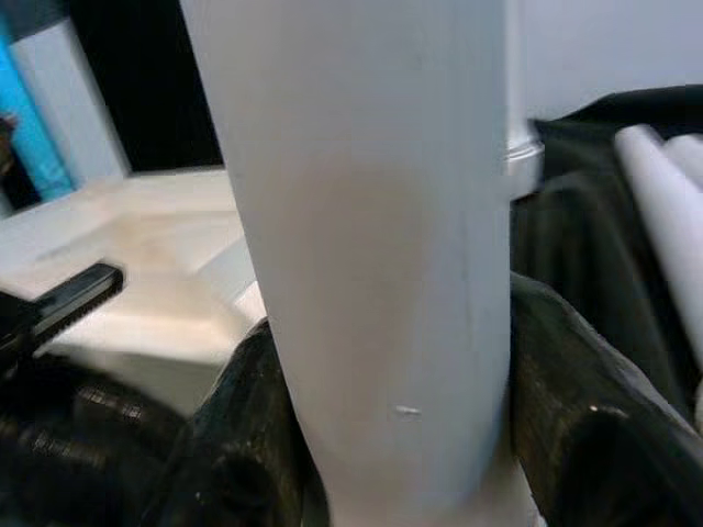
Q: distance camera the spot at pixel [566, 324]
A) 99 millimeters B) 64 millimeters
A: B
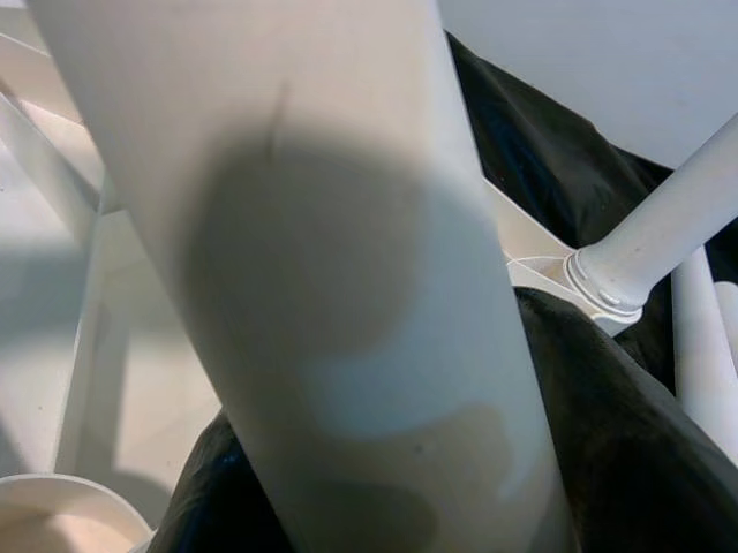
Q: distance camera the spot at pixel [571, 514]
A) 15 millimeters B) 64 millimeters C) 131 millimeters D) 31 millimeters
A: B
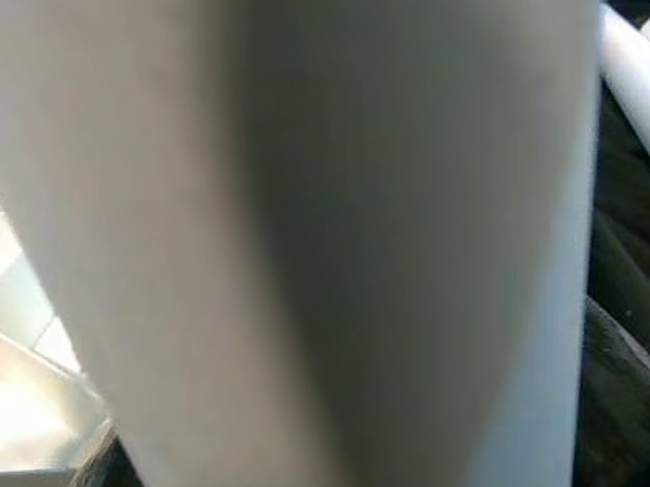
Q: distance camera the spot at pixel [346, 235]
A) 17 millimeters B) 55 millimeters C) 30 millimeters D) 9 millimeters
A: B
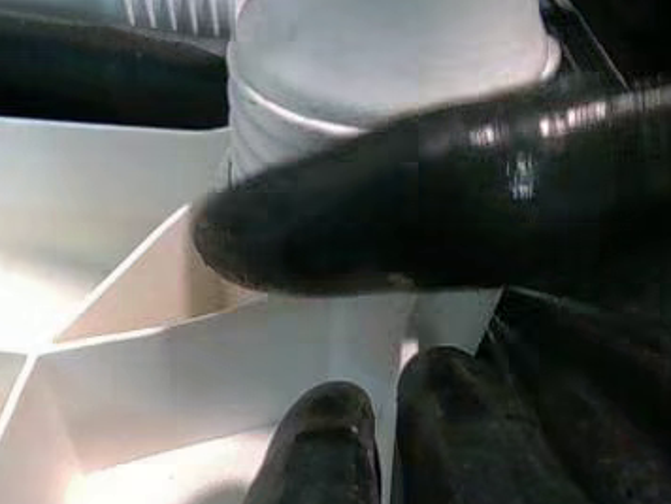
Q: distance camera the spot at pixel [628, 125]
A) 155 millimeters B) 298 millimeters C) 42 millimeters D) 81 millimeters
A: D
